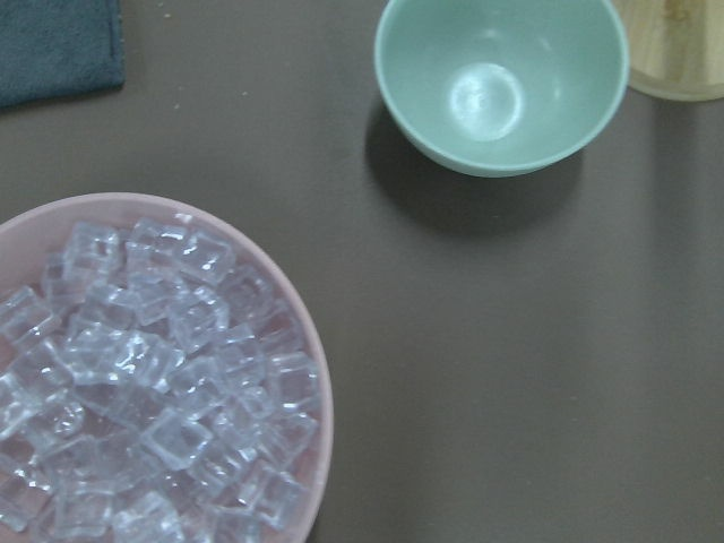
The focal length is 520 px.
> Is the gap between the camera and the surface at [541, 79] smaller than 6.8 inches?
No.
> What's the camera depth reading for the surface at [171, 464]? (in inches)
Approx. 10.1 inches.
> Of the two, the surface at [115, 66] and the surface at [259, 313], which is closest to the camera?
The surface at [259, 313].
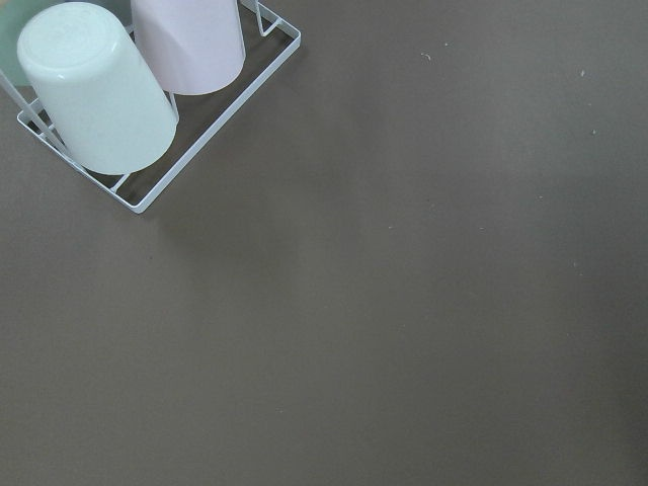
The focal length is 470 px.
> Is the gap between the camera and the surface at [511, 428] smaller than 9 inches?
No.
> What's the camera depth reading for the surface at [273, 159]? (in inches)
Approx. 16.4 inches.
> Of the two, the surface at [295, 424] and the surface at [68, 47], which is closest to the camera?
The surface at [68, 47].
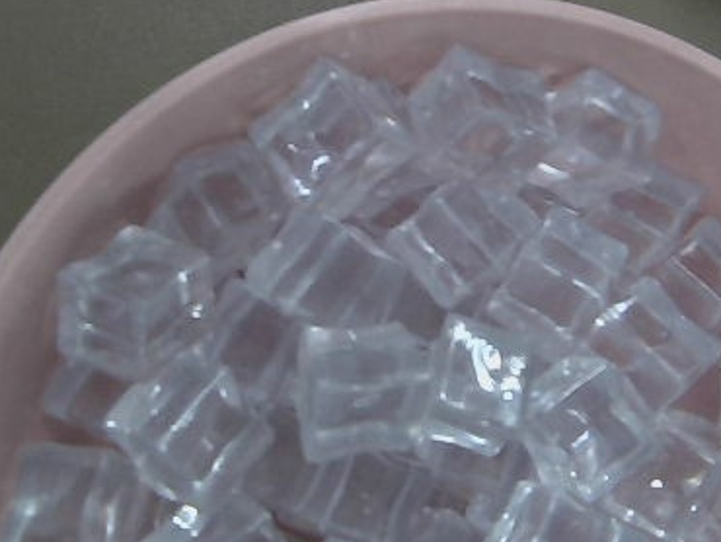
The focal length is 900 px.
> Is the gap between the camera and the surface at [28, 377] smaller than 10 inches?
Yes.
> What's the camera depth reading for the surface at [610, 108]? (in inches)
Approx. 7.4 inches.
